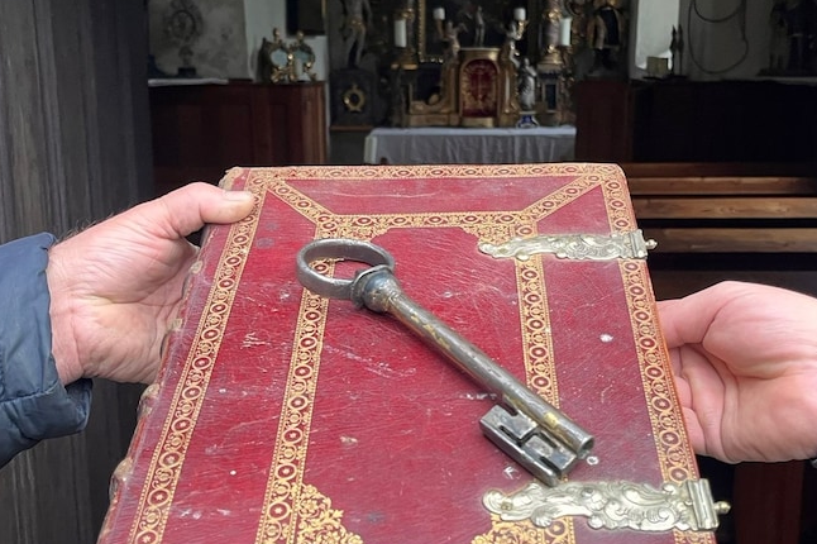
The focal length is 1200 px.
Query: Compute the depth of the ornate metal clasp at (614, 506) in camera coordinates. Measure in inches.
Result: 21.3 inches
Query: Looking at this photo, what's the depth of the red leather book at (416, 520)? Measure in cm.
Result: 53.6 centimetres
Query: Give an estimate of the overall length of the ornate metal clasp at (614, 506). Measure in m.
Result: 0.110 metres
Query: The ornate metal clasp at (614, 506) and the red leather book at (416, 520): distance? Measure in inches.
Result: 3.5 inches
